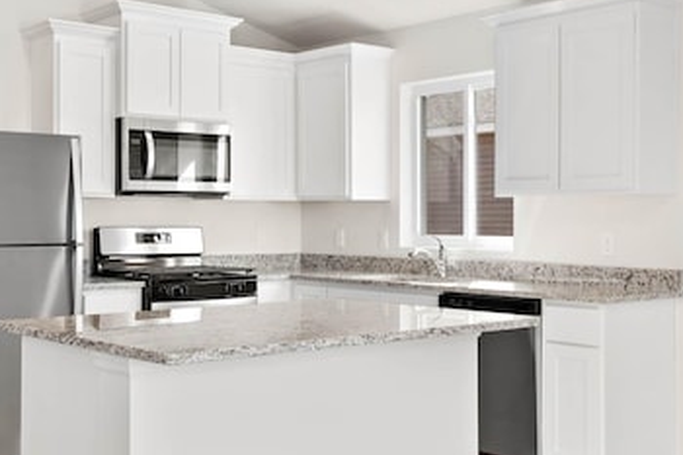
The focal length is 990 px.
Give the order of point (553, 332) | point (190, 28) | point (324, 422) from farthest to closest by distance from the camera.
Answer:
point (190, 28), point (553, 332), point (324, 422)

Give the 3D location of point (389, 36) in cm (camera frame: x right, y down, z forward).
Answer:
(29, -117, 609)

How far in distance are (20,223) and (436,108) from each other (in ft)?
8.41

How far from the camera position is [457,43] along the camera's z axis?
565cm

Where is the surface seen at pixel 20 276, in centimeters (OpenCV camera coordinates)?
(-151, 23, 458)

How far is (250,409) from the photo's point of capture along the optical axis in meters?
2.82

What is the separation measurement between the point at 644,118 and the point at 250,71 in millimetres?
2447

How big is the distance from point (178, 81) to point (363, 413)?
2.90 m

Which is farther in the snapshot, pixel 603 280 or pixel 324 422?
pixel 603 280

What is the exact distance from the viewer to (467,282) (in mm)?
5229

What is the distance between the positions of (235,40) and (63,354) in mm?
3756

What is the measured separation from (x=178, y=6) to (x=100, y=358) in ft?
12.6

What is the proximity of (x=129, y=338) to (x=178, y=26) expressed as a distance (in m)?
3.17

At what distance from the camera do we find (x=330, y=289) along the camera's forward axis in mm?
5687

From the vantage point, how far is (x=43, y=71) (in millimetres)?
5261

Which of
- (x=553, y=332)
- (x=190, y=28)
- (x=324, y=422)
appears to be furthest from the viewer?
(x=190, y=28)

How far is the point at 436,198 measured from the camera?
595 cm

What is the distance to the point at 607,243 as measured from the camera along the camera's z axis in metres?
4.95

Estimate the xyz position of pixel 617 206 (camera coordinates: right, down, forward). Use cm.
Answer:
(134, -11, 492)

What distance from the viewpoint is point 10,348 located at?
4.54m

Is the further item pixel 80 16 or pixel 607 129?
pixel 80 16

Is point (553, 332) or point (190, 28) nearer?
point (553, 332)

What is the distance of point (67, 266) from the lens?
4.72m
